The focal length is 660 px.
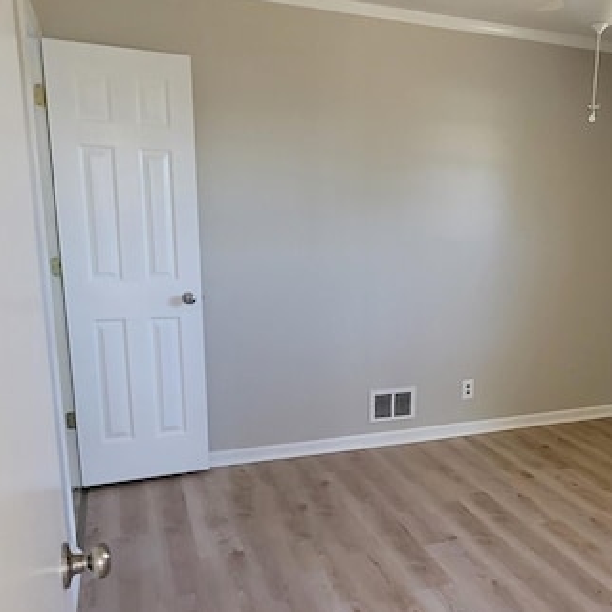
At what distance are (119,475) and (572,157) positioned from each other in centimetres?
333

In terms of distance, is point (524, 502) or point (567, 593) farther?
point (524, 502)

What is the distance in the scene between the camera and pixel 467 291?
13.5ft

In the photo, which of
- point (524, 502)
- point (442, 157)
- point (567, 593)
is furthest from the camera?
point (442, 157)

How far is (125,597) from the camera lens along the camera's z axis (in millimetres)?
2529

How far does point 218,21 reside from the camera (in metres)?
3.60

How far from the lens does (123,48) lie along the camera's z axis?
3394mm

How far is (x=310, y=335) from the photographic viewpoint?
3.89 metres

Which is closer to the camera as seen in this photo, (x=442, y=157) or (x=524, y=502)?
(x=524, y=502)

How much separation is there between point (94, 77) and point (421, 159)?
5.70 ft

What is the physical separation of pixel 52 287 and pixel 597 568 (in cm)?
271

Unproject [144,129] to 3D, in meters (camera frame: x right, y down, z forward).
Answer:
(-0.73, -0.82, 3.43)

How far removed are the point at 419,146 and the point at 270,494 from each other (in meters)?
2.15

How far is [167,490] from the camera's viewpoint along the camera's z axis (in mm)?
3479

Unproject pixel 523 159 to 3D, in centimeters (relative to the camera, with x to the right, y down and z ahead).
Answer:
(139, -92, 412)

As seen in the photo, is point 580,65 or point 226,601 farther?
point 580,65

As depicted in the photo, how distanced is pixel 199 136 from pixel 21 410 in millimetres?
3000

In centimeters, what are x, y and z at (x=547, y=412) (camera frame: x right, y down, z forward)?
(170, 75, 437)

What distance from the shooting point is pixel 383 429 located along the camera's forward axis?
407 cm

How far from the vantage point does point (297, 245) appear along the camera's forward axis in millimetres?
3819

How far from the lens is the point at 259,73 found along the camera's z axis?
12.1 feet

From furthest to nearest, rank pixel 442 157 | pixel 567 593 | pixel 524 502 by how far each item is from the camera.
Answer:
pixel 442 157 → pixel 524 502 → pixel 567 593

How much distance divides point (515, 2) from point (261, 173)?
162cm
